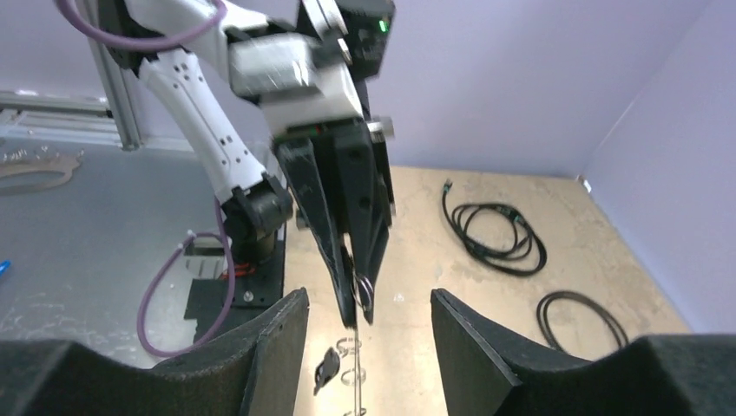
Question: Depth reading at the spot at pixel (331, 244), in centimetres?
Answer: roughly 24.5cm

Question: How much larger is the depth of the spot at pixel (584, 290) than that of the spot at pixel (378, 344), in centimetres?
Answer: roughly 14.6cm

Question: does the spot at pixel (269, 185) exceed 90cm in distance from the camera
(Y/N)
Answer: N

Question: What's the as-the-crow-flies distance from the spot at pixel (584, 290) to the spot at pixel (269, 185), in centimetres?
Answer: roughly 58.4cm

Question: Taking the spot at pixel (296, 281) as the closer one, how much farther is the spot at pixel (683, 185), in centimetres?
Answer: roughly 13.1cm

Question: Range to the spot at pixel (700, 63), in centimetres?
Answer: roughly 70.2cm

